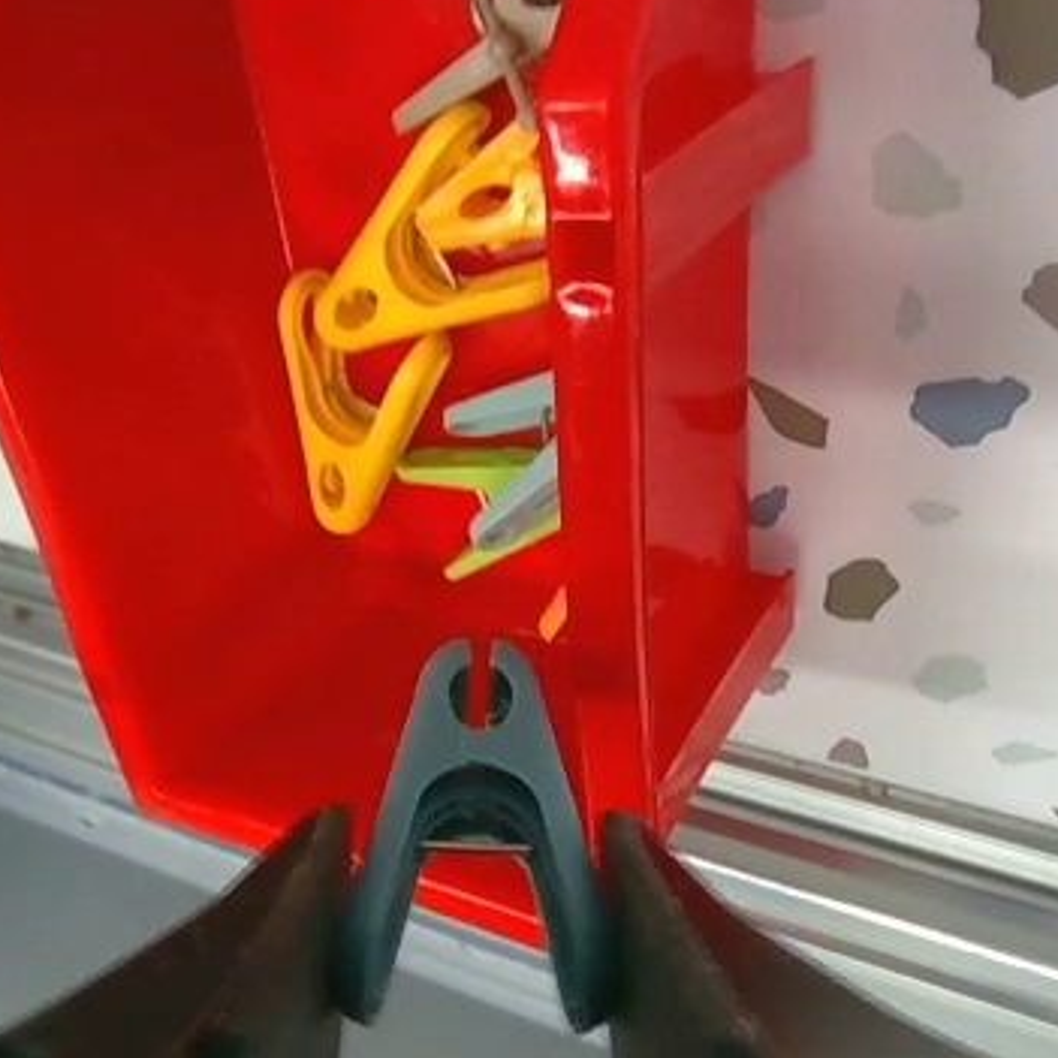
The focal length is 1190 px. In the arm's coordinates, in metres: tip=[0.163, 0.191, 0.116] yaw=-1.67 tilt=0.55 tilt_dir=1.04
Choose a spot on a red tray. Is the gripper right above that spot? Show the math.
Red tray: pixel (122, 140)
Where the gripper would land: (647, 622)
Error right in the image ≈ -0.108 m
Error up in the image ≈ 0.057 m
Image right, in the arm's axes = (cos(yaw), sin(yaw)) = (cos(-1.67), sin(-1.67)) = (-0.099, -0.995)
Image up, in the arm's axes = (-sin(yaw), cos(yaw)) = (0.995, -0.099)
Move = error right × image right + error up × image up = -0.108 × (-0.099, -0.995) + 0.057 × (0.995, -0.099) = (0.067, 0.102) m
New position = tip + move = (0.163, 0.191) + (0.067, 0.102) = (0.230, 0.293) m
Distance to move = √(0.067² + 0.102²) = 0.122 m
Lined up (within 0.02 m)? 0.122 ≥ 0.02, so no
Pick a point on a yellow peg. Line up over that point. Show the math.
Yellow peg: pixel (492, 206)
Where the gripper would land: (647, 622)
Error right in the image ≈ -0.050 m
Error up in the image ≈ 0.046 m
Image right, in the arm's axes = (cos(yaw), sin(yaw)) = (cos(-1.67), sin(-1.67)) = (-0.099, -0.995)
Image up, in the arm's axes = (-sin(yaw), cos(yaw)) = (0.995, -0.099)
Move = error right × image right + error up × image up = -0.050 × (-0.099, -0.995) + 0.046 × (0.995, -0.099) = (0.051, 0.045) m
New position = tip + move = (0.163, 0.191) + (0.051, 0.045) = (0.214, 0.236) m
Distance to move = √(0.051² + 0.045²) = 0.068 m
Already lined up (within 0.02 m)? 0.068 ≥ 0.02, so no
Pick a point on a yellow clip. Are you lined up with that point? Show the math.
Yellow clip: pixel (351, 441)
Where the gripper would land: (647, 622)
Error right in the image ≈ -0.083 m
Error up in the image ≈ -0.004 m
Image right, in the arm's axes = (cos(yaw), sin(yaw)) = (cos(-1.67), sin(-1.67)) = (-0.099, -0.995)
Image up, in the arm's axes = (-sin(yaw), cos(yaw)) = (0.995, -0.099)
Move = error right × image right + error up × image up = -0.083 × (-0.099, -0.995) + (-0.004) × (0.995, -0.099) = (0.004, 0.083) m
New position = tip + move = (0.163, 0.191) + (0.004, 0.083) = (0.167, 0.274) m
Distance to move = √(0.004² + 0.083²) = 0.083 m
Lined up (within 0.02 m)? 0.083 ≥ 0.02, so no
